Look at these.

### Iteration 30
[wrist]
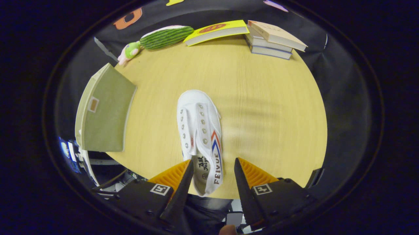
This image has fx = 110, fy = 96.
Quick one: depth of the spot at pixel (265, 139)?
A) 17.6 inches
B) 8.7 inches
B)
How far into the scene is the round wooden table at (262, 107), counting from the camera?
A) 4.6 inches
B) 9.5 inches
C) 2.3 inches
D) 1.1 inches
B)

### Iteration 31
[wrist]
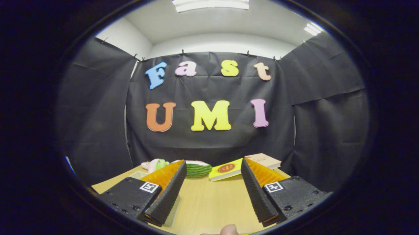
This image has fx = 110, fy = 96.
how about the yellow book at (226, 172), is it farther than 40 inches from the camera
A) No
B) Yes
A)
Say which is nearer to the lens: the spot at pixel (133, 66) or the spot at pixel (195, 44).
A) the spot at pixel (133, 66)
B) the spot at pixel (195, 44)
A)
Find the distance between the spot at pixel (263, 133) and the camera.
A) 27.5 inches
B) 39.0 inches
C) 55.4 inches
B)
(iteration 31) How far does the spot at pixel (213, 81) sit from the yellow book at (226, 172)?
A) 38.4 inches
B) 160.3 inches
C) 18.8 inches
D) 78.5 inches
A)
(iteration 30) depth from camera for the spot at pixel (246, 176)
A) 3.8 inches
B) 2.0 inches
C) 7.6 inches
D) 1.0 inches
A)
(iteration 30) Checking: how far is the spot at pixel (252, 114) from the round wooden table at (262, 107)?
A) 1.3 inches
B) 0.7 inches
A)
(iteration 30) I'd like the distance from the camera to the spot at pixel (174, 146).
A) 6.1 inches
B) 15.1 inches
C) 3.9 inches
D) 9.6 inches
D)
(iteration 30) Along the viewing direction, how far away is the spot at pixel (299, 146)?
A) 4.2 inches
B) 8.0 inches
B)
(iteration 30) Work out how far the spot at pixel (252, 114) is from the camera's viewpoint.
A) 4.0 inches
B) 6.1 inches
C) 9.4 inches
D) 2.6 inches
C)
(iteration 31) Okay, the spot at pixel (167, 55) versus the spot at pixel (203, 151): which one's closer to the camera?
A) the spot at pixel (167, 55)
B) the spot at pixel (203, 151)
B)
